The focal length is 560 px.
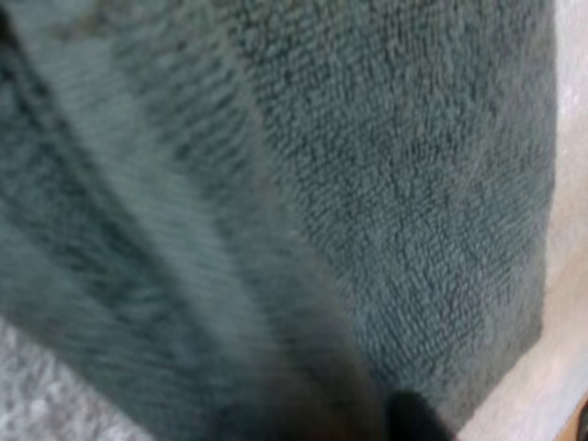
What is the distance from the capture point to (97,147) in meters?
0.081

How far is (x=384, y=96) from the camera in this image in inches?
4.57

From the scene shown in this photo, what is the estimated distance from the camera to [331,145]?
0.110 m

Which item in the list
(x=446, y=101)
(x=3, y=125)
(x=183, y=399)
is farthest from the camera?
(x=446, y=101)

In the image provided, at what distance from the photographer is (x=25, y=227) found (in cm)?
7.6

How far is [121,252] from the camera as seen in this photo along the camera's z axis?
0.087 metres

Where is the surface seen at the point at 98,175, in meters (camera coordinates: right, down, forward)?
(-0.030, -0.008, 0.082)

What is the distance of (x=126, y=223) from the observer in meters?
0.086

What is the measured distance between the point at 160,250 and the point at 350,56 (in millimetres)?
52

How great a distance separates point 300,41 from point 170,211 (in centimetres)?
3.8

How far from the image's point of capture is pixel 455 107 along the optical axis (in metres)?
0.130

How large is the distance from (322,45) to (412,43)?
2.5 centimetres

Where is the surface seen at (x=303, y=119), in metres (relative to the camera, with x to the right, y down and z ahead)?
(0.000, -0.021, 0.104)

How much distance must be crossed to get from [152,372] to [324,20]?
68 millimetres

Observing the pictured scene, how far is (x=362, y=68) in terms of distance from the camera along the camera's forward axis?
0.111 metres

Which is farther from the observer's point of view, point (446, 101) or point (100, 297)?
point (446, 101)

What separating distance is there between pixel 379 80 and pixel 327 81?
0.047 feet

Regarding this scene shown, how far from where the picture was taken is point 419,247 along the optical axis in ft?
0.450

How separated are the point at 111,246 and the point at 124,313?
0.011 meters

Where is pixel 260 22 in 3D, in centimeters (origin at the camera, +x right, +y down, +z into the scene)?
(-0.8, -3.5, 9.3)

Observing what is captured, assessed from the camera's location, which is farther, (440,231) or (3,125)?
(440,231)

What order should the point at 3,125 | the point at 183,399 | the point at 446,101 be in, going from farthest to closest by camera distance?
the point at 446,101, the point at 183,399, the point at 3,125

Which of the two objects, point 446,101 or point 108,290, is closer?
point 108,290
